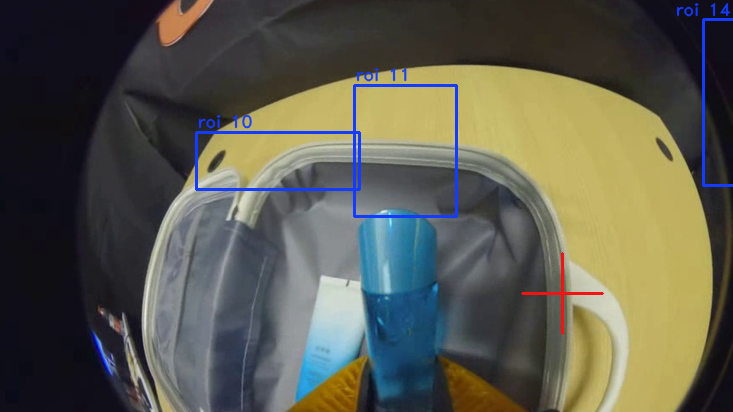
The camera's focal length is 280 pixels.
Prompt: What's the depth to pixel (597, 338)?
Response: about 0.143 m

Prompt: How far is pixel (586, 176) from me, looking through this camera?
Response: about 0.225 m

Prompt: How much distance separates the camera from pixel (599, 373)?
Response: about 0.124 m

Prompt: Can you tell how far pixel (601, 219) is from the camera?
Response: about 0.196 m

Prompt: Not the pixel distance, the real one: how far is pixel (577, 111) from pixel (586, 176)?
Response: about 0.138 m

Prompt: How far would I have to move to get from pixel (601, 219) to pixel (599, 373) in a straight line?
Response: about 0.161 m

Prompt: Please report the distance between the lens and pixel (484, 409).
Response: about 0.069 m

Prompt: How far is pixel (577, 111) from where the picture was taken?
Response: about 0.280 m

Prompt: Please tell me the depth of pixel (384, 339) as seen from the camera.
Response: about 0.111 m

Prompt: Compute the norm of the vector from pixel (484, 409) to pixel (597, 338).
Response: about 0.165 m

